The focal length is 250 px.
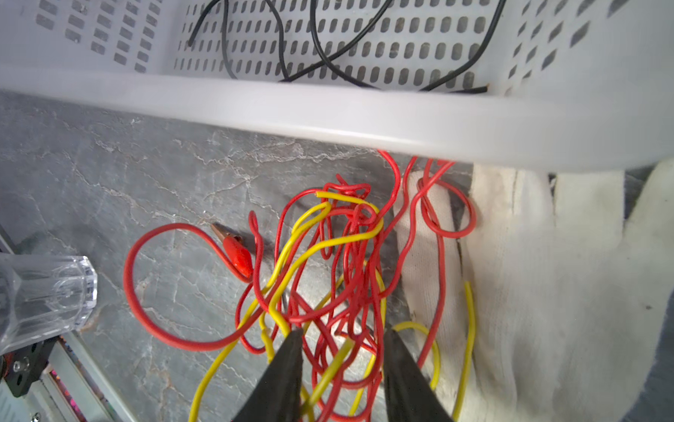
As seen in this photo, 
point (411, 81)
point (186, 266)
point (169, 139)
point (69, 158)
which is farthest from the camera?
point (69, 158)

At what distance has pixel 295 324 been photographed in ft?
0.360

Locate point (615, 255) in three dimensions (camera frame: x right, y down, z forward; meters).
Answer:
(0.129, 0.019, 0.114)

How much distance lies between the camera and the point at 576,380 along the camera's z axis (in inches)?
4.55

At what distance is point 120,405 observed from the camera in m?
0.227

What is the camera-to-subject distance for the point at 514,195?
0.121m

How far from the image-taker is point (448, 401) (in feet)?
0.443

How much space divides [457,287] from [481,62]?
0.121 meters

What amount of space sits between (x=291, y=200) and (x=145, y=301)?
0.531 feet

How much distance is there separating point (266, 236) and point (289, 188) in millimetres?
37

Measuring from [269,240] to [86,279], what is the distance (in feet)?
0.650

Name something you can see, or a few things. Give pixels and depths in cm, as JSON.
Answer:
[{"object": "white cotton glove", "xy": [562, 275], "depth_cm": 11.8}, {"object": "red alligator clip", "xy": [237, 252], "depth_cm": 18.2}]

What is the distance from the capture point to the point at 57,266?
0.231 m

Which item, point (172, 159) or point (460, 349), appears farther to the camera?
point (172, 159)

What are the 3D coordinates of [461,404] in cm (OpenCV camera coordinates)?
(5.9, 8.6, 12.3)

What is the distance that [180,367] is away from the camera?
0.206 m

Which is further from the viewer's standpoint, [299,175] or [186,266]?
[186,266]

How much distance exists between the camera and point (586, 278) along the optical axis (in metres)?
0.116
